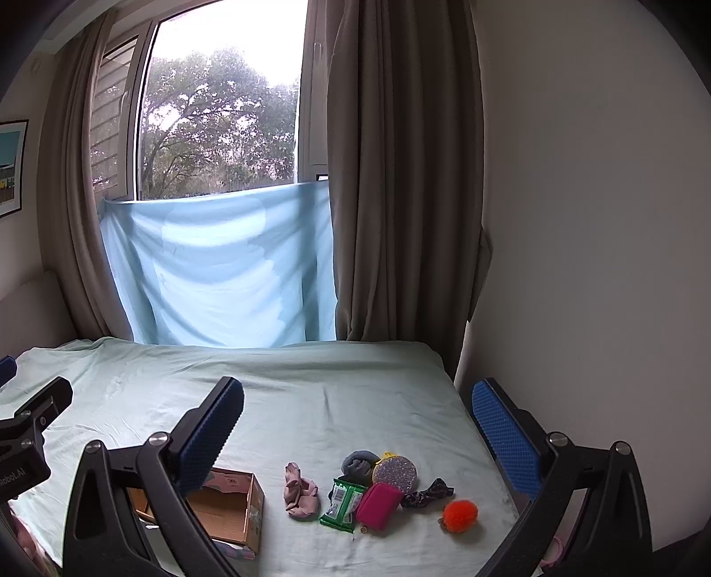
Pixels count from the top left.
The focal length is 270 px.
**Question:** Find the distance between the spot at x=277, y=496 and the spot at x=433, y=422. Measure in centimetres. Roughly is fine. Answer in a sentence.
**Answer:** The direct distance between the spot at x=277, y=496 and the spot at x=433, y=422 works out to 46 centimetres.

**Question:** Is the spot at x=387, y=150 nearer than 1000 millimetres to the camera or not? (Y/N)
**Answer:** Y.

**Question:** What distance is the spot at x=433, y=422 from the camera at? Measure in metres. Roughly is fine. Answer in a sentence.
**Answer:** The estimated depth of the spot at x=433, y=422 from the camera is 0.69 metres.

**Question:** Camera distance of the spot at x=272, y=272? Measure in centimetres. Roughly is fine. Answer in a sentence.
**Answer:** Measured from the camera, the spot at x=272, y=272 is 112 centimetres away.

